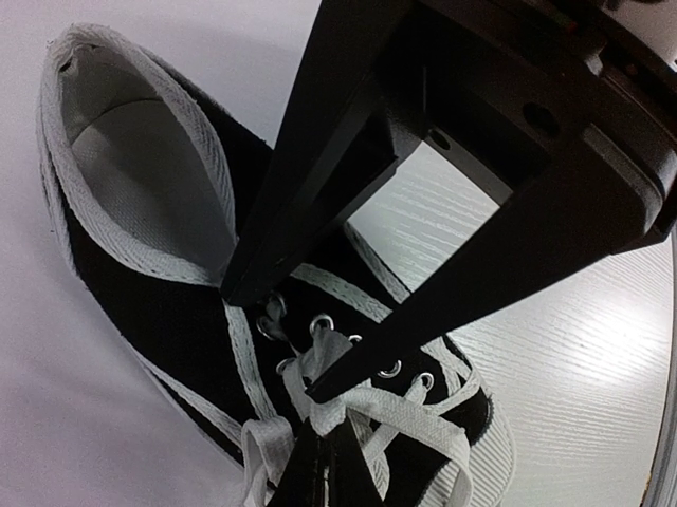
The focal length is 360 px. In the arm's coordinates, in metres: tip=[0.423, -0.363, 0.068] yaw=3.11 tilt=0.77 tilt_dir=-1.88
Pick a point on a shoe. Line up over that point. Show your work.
Shoe: pixel (151, 173)
Where the gripper would land: (293, 405)
Offset right in the image ≈ -0.064 m
Offset up in the image ≈ 0.089 m
Image right, in the arm's axes = (cos(yaw), sin(yaw)) = (cos(3.11), sin(3.11)) = (-1.000, 0.032)
Image up, in the arm's axes = (-sin(yaw), cos(yaw)) = (-0.032, -1.000)
Move = offset right × image right + offset up × image up = -0.064 × (-1.000, 0.032) + 0.089 × (-0.032, -1.000) = (0.061, -0.091) m
Goal = tip + move = (0.423, -0.363) + (0.061, -0.091) = (0.484, -0.454) m
Distance to move = √(0.061² + (-0.091)²) = 0.110 m
Lined up before the move (within 0.02 m)? 0.110 ≥ 0.02, so no
